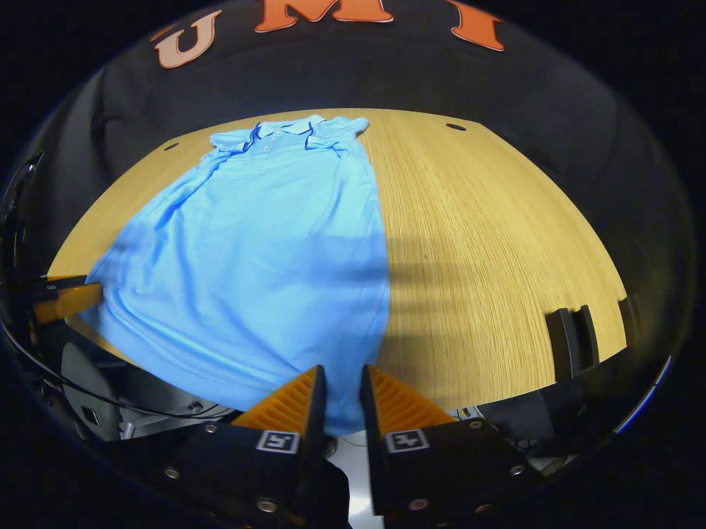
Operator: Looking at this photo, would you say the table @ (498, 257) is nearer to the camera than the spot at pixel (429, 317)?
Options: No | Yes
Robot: No
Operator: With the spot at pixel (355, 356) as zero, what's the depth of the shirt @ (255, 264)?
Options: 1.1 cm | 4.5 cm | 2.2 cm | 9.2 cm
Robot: 4.5 cm
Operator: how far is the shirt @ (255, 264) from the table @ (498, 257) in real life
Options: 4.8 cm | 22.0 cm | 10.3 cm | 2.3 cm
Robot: 22.0 cm
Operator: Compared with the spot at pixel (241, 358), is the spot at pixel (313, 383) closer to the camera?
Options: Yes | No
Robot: Yes
